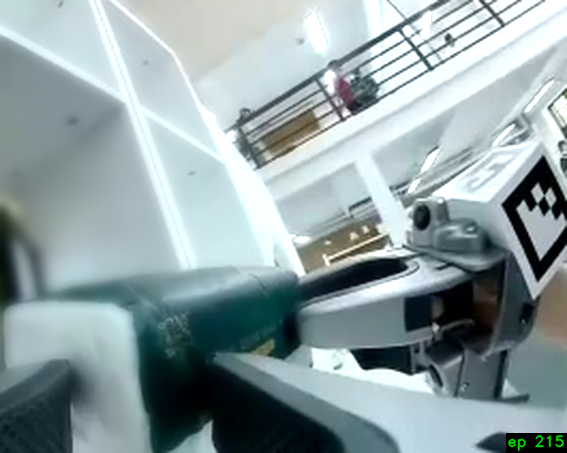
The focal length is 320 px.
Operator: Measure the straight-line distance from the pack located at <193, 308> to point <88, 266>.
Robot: Approximately 28.5 cm.
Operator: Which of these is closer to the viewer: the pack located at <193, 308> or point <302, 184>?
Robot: The pack located at <193, 308> is the nearer one.
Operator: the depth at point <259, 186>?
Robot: Approximately 236.3 cm.
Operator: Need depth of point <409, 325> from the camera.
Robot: Roughly 18.7 cm.
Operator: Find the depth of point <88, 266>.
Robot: Roughly 31.7 cm.
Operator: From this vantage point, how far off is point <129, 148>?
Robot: The depth is 31.6 cm.
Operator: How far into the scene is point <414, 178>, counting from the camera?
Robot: The camera is 618.7 cm from point <414, 178>.
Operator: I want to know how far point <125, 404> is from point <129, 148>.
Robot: It's about 30.0 cm.
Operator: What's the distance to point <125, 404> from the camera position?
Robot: Around 7.9 cm.
